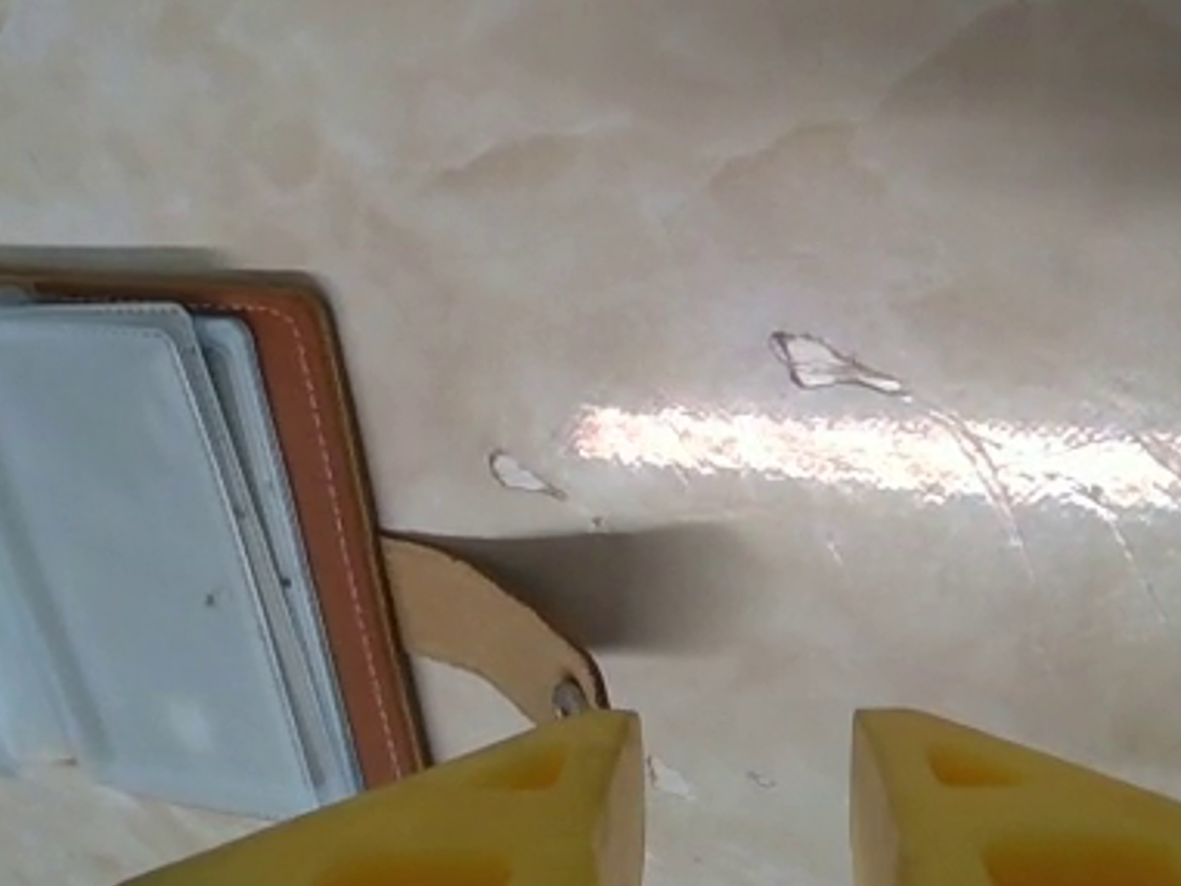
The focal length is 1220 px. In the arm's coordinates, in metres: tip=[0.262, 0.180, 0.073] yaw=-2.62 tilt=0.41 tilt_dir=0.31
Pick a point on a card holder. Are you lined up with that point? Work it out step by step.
Card holder: pixel (44, 543)
Spot straight below the gripper: (952, 418)
Gap right in the picture ≈ -0.149 m
Gap up in the picture ≈ -0.043 m
Picture right, in the arm's axes = (cos(yaw), sin(yaw)) = (cos(-2.62), sin(-2.62)) = (-0.867, -0.498)
Picture up, in the arm's axes = (-sin(yaw), cos(yaw)) = (0.498, -0.867)
Move = gap right × picture right + gap up × picture up = -0.149 × (-0.867, -0.498) + (-0.043) × (0.498, -0.867) = (0.108, 0.111) m
New position = tip + move = (0.262, 0.180) + (0.108, 0.111) = (0.370, 0.291) m
Length of the move = √(0.108² + 0.111²) = 0.155 m
Lined up (within 0.02 m)? 0.155 ≥ 0.02, so no
